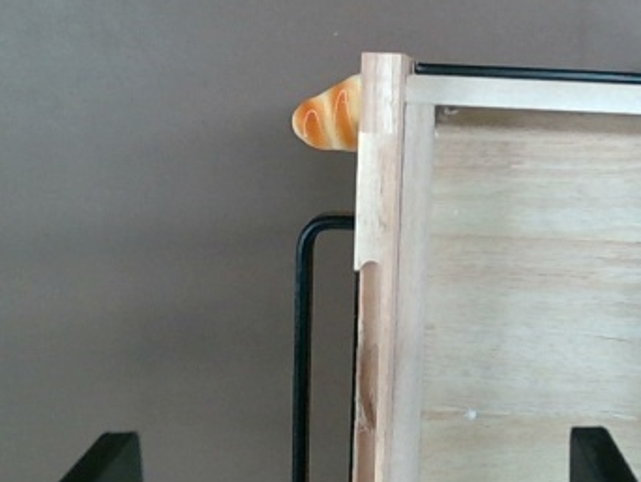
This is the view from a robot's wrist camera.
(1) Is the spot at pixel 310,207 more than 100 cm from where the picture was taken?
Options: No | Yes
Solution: No
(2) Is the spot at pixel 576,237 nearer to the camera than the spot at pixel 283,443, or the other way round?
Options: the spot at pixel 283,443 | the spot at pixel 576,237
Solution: the spot at pixel 576,237
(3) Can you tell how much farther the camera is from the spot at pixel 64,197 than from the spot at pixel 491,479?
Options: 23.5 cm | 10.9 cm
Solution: 23.5 cm
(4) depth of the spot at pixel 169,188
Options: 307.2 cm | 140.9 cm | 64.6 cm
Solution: 64.6 cm
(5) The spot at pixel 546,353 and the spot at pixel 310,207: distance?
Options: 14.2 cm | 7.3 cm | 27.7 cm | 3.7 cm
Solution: 27.7 cm
